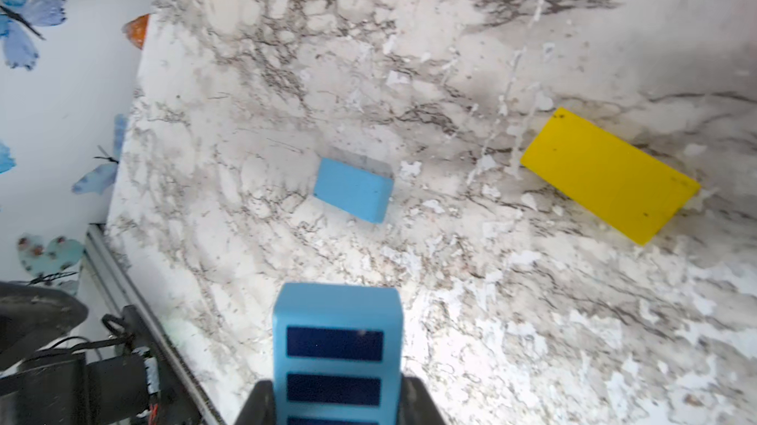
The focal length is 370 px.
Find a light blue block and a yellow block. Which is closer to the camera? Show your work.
Light blue block: at (352, 189), depth: about 25.5 cm
Yellow block: at (632, 191), depth: about 15.6 cm
Depths: 15.6 < 25.5
Answer: yellow block
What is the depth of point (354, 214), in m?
0.253
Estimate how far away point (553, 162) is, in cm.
17.6
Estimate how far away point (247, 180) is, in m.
0.356
